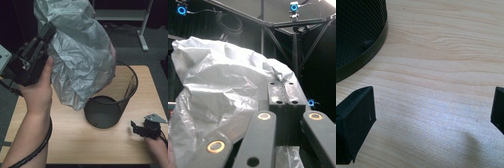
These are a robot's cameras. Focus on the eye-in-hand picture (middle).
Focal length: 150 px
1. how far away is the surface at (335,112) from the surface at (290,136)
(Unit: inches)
54.0
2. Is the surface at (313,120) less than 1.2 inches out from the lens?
No.
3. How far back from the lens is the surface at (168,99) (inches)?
73.1
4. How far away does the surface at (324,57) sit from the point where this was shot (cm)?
140.8
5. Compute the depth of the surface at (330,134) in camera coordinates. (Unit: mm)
59
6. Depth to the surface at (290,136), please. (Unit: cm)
8.3
